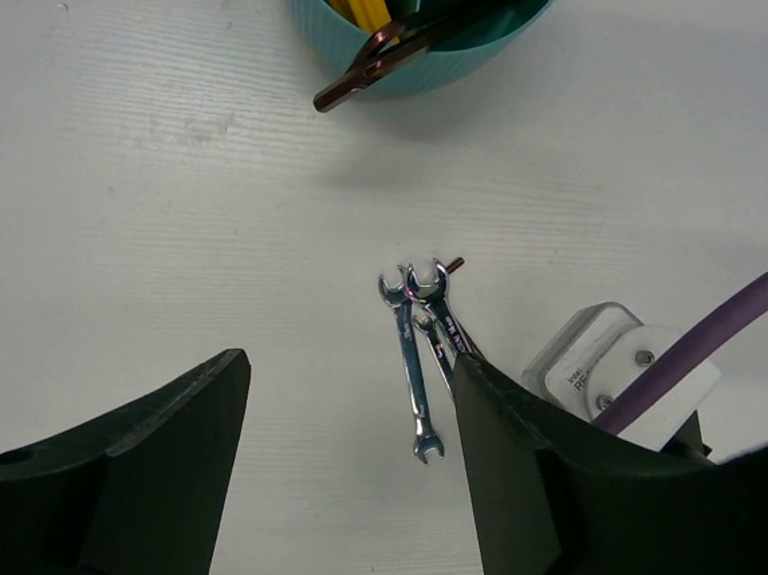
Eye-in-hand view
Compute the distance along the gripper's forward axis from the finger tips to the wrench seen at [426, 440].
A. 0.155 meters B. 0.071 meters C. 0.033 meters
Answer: B.
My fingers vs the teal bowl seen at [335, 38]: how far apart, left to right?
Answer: 0.012 meters left
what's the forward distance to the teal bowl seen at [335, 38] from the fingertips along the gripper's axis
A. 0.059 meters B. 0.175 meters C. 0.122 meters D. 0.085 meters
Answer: B.
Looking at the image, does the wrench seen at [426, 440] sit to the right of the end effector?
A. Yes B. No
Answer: A.
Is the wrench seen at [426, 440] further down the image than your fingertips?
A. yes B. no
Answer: A.
